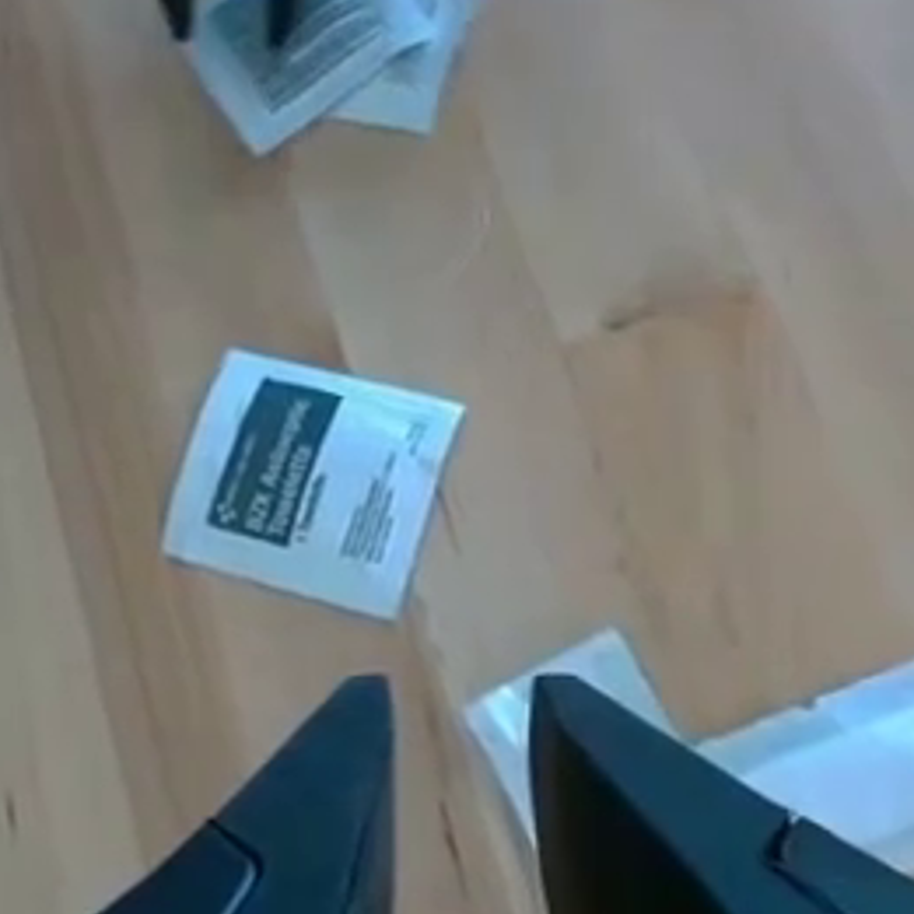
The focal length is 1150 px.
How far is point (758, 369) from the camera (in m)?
0.24
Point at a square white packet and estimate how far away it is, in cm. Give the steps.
Location: (316, 449)
Endpoints: (190, 445), (428, 514)
Size in pixels = √((428 − 190)² + (514 − 445)²) = 248 px
Actual size ≈ 5.7 cm
Depth = focal length × actual size ÷ size in pixels = 1150 × 5.7 ÷ 248 = 26.4 cm
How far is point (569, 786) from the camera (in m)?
0.09
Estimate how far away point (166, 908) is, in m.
0.06
